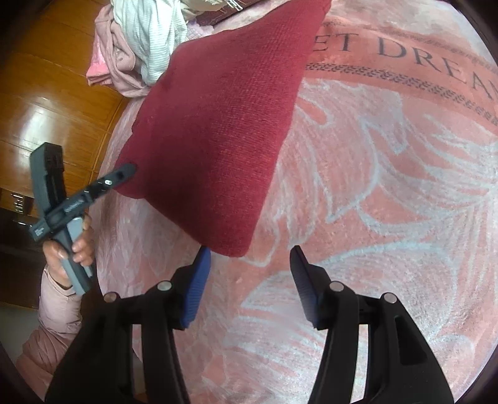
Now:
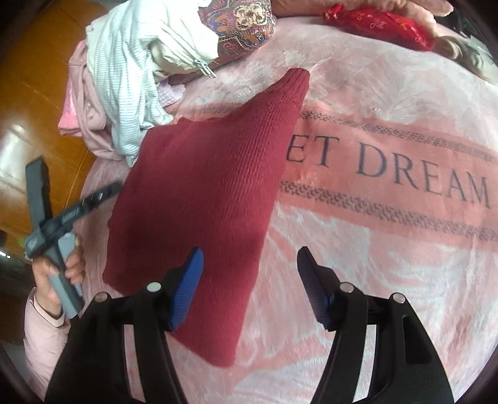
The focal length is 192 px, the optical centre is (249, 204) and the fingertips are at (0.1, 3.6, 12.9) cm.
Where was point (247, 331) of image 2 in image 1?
[268, 212]
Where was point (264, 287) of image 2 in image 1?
[290, 154]
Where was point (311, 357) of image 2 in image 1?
[350, 246]
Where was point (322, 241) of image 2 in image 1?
[352, 103]
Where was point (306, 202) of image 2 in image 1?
[331, 74]
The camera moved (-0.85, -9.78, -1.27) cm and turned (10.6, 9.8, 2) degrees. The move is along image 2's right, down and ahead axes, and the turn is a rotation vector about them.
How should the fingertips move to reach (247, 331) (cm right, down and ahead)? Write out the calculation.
Same point in image 1: (268, 212)
Lens distortion: too large to triangulate
Depth by eye ~ 16.8 cm
Right of the camera ~ -0.2 cm
Down from the camera ~ 13.4 cm
From the fingertips = (right, down, depth) - fingertips = (-0.2, 13.4, 16.8) - (0.1, 3.6, 12.9) = (-0.3, 9.8, 3.9) cm
Between the fingers? no
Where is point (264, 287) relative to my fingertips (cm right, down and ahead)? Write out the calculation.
Same point in image 1: (290, 154)
Lens distortion: too large to triangulate
Depth by eye ~ 18.0 cm
Right of the camera ~ 1.5 cm
Down from the camera ~ 8.4 cm
From the fingertips = (right, down, depth) - fingertips = (1.5, 8.4, 18.0) - (0.1, 3.6, 12.9) = (1.4, 4.8, 5.1) cm
Between the fingers? no
